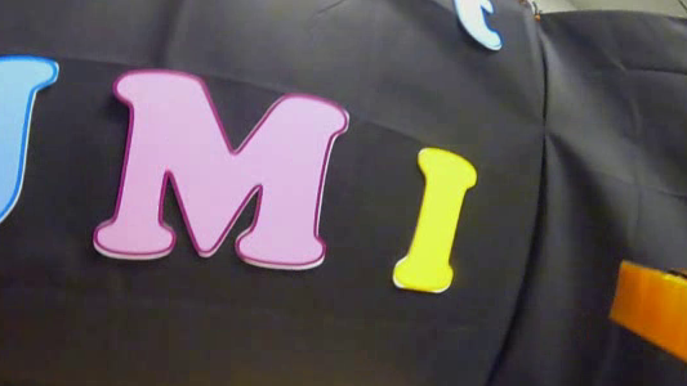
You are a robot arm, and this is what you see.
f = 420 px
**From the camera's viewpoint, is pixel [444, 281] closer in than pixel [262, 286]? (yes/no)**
No

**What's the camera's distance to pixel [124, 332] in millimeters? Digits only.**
540

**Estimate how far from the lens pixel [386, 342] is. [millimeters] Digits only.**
757

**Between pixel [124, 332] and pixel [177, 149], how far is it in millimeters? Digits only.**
329

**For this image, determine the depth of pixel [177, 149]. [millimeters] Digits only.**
543

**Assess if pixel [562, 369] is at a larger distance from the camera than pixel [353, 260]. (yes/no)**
Yes

